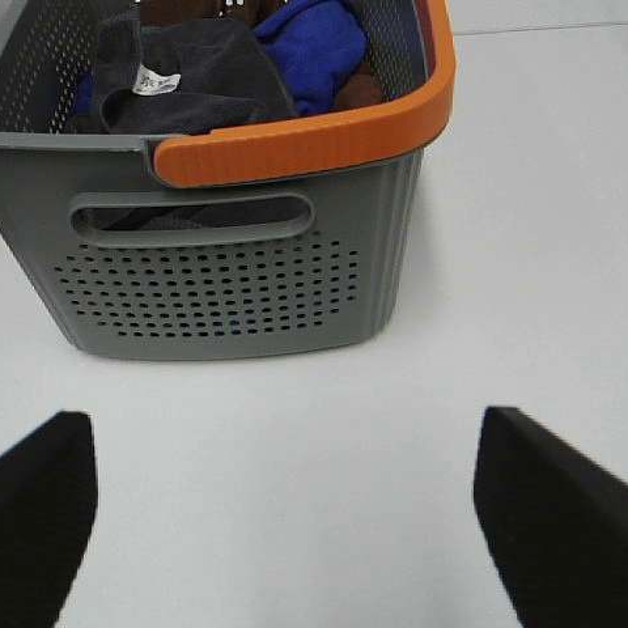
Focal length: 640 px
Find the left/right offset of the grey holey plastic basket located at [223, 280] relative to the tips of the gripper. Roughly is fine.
Left by 3 centimetres.
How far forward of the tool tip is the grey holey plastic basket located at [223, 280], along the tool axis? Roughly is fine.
24 centimetres.
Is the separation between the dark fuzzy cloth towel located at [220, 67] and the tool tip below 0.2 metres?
No.
